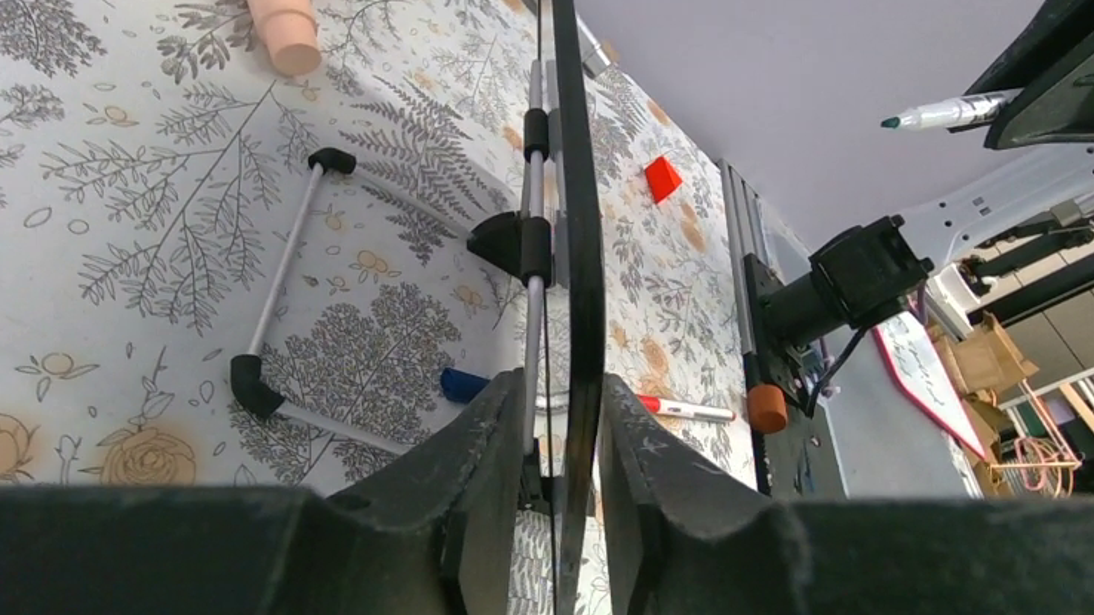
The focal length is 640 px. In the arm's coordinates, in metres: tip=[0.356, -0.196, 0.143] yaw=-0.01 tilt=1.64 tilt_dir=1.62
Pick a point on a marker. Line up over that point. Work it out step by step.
Marker: at (962, 110)
Spot straight below the gripper: (306, 564)
Error right in the picture ≈ 0.102 m
Error up in the picture ≈ 0.114 m
Picture right, in the arm's axes = (cos(yaw), sin(yaw)) = (cos(-0.01), sin(-0.01)) = (1.000, -0.010)
Picture up, in the arm's axes = (-sin(yaw), cos(yaw)) = (0.010, 1.000)
Move = error right × picture right + error up × picture up = 0.102 × (1.000, -0.010) + 0.114 × (0.010, 1.000) = (0.103, 0.113) m
Goal = tip + move = (0.356, -0.196) + (0.103, 0.113) = (0.459, -0.083) m
Distance to move = √(0.103² + 0.113²) = 0.153 m
Lined up already (within 0.02 m)? 0.153 ≥ 0.02, so no
